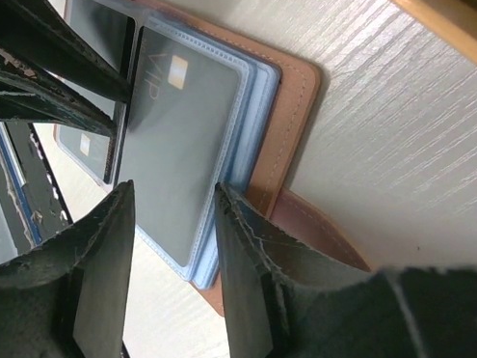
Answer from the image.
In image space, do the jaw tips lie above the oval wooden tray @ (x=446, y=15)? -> no
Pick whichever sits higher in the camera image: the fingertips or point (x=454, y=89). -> point (x=454, y=89)
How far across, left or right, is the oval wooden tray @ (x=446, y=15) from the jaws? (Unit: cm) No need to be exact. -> right by 4 cm
